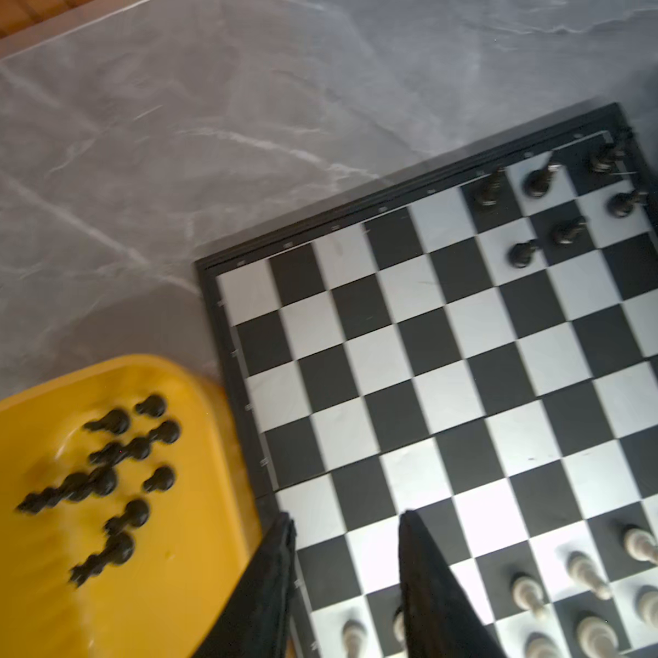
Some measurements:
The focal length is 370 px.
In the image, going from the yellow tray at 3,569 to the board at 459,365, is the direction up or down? Up
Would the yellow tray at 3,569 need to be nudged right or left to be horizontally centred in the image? Right
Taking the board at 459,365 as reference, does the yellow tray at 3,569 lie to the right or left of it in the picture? Left
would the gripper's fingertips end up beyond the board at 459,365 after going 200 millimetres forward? Yes
